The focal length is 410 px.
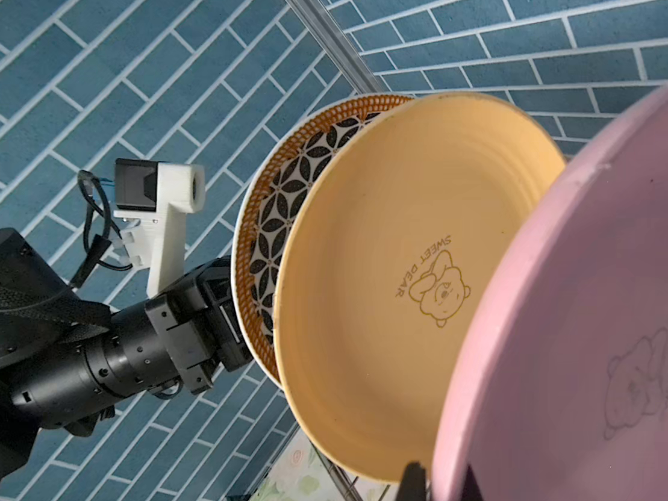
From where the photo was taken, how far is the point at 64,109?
622 millimetres

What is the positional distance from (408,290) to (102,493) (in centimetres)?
74.7

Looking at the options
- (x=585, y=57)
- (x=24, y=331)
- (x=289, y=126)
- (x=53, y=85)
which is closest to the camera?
(x=24, y=331)

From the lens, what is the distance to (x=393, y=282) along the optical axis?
22.2 cm

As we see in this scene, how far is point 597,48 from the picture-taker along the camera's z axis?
35.5 centimetres

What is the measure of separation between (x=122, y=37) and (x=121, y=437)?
1.841 ft

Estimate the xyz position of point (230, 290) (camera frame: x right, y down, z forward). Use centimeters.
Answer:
(-6.3, 2.5, 28.9)

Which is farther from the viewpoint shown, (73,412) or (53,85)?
(53,85)

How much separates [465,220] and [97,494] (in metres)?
0.782

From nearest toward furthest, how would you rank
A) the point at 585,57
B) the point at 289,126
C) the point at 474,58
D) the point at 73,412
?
the point at 73,412 < the point at 585,57 < the point at 474,58 < the point at 289,126

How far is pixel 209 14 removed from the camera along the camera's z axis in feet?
2.154

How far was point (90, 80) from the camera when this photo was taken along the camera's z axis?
24.57 inches

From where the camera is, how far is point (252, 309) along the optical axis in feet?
0.806

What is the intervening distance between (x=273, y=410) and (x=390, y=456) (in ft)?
2.235

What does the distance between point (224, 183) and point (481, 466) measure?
67.6 centimetres

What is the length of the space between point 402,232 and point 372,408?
0.298ft

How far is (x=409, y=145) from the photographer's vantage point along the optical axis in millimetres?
195

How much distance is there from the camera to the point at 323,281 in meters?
0.201

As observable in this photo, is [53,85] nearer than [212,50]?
Yes

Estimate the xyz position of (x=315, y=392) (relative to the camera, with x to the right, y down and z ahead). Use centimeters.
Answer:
(-0.6, 6.4, 20.2)

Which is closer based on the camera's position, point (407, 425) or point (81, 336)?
point (407, 425)

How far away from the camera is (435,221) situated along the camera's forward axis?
8.78 inches

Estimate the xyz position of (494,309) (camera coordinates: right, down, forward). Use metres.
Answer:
(0.029, 0.010, 0.070)
